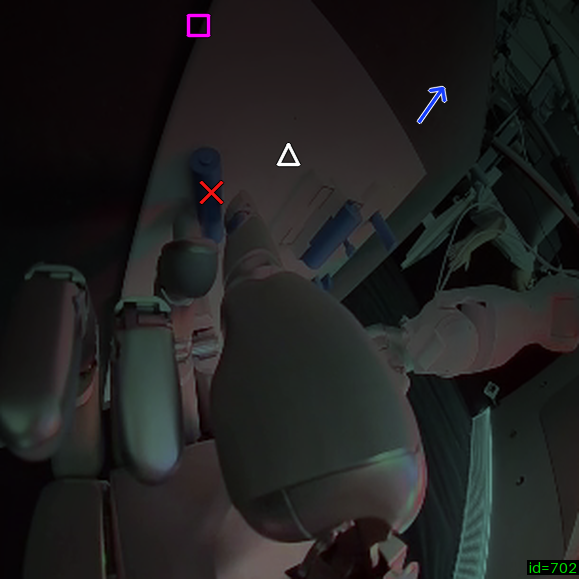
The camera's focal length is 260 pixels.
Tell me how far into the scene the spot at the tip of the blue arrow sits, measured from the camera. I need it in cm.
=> Approximately 20.4 cm.
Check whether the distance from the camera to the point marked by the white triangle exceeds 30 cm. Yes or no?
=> No.
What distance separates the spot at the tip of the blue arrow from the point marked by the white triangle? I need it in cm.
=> Approximately 18.9 cm.
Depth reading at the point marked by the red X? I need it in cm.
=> Approximately 11.2 cm.
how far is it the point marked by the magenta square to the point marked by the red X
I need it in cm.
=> Approximately 5.9 cm.
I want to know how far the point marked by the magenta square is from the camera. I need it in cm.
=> Approximately 6.8 cm.
